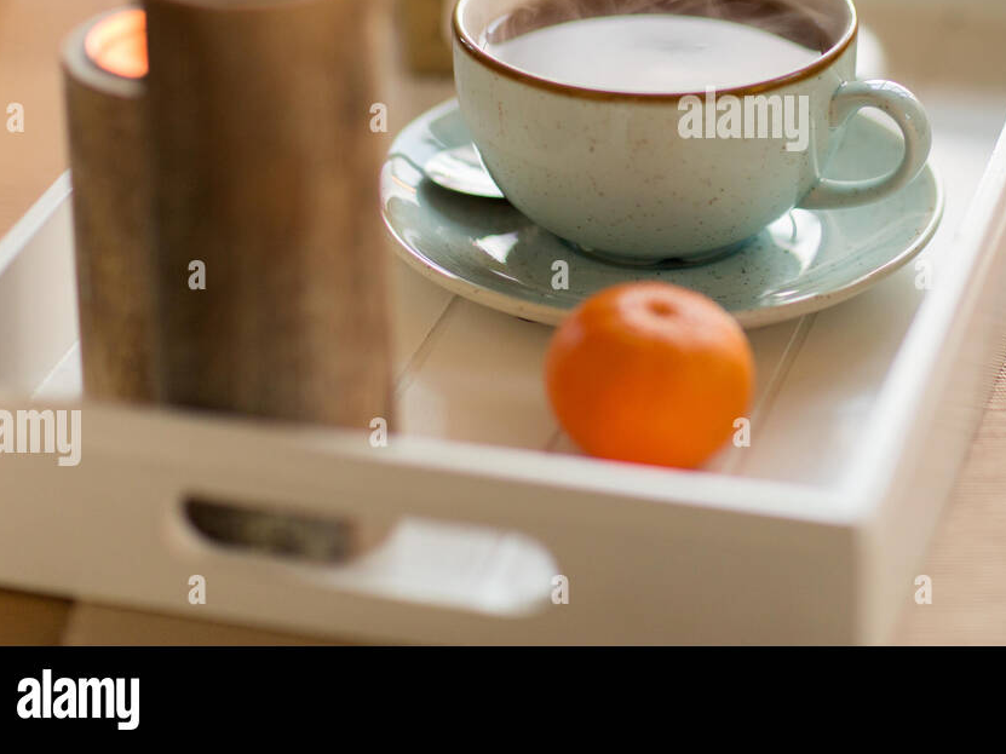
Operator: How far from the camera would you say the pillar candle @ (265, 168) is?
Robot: Its depth is about 63.7 centimetres.
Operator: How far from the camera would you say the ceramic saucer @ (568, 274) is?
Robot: Its depth is about 78.5 centimetres.
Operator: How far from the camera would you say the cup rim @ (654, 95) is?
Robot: Its depth is about 74.8 centimetres.
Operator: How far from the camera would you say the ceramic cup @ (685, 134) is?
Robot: Its depth is about 75.1 centimetres.
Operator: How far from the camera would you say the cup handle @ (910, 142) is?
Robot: Its depth is about 78.4 centimetres.
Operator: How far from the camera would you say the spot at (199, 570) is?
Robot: Its depth is about 68.6 centimetres.
